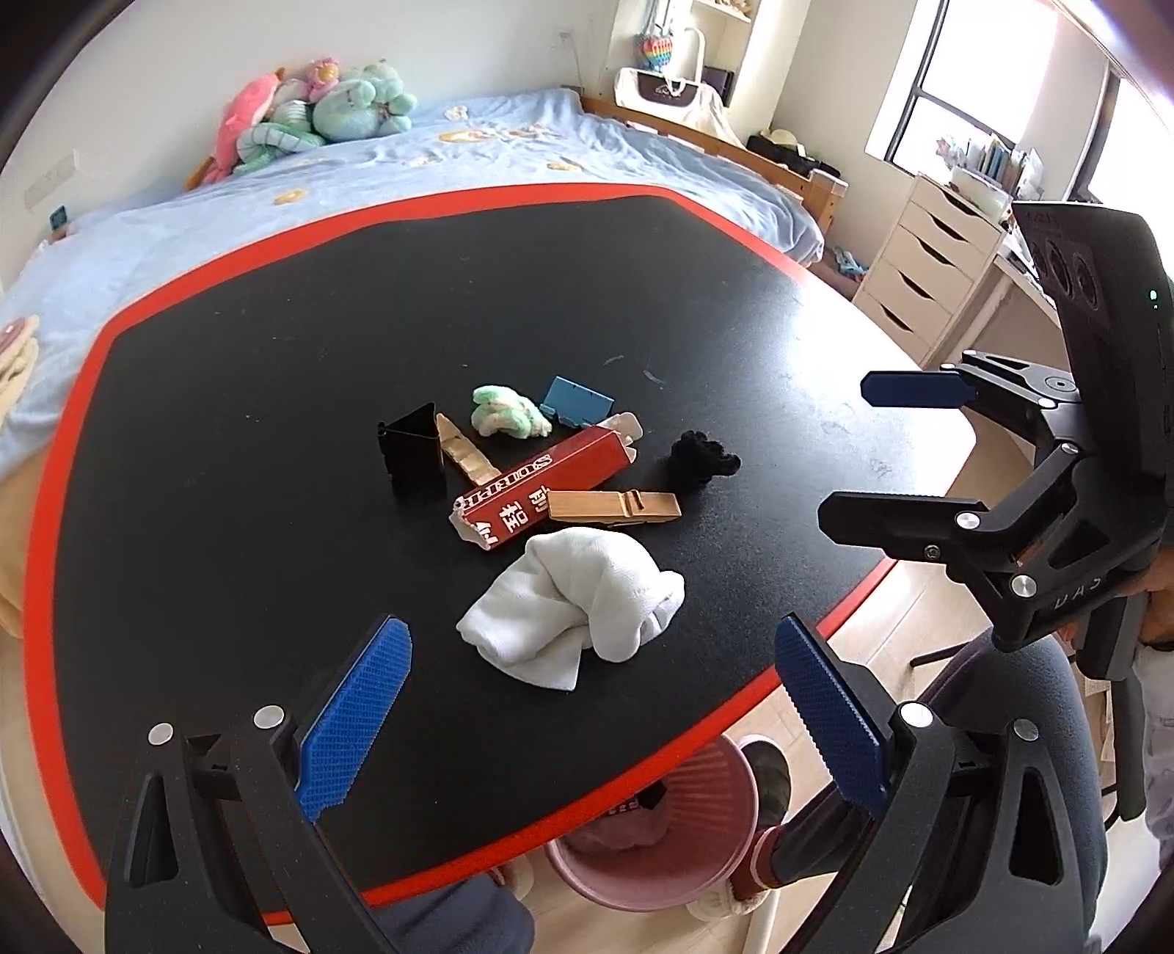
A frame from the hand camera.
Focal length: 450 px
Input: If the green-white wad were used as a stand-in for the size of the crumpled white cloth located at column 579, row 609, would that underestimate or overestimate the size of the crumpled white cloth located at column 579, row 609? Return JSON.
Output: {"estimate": "underestimate"}
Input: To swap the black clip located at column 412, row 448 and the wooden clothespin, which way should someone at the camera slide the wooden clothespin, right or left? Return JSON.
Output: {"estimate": "left"}
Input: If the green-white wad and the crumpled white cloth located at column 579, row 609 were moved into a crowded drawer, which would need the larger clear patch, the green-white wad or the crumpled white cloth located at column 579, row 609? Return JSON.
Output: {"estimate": "the crumpled white cloth"}
